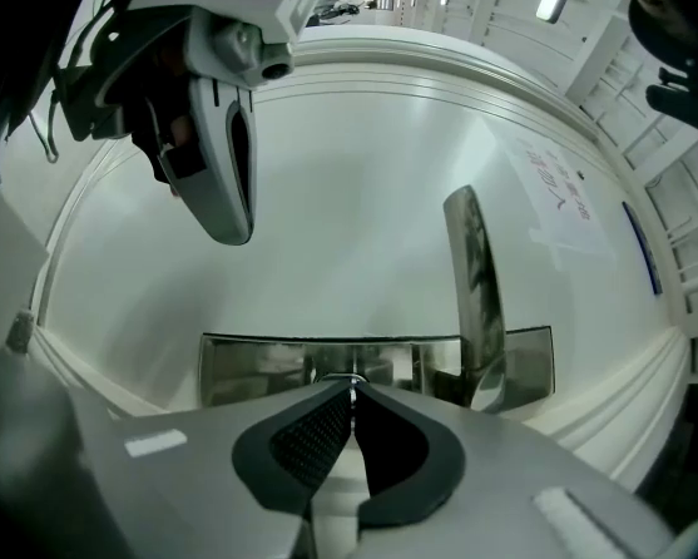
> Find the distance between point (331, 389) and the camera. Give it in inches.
around 3.6 in
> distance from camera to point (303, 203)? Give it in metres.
around 0.188 m
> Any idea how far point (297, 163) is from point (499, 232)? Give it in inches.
around 9.7 in
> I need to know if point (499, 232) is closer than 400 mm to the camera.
yes
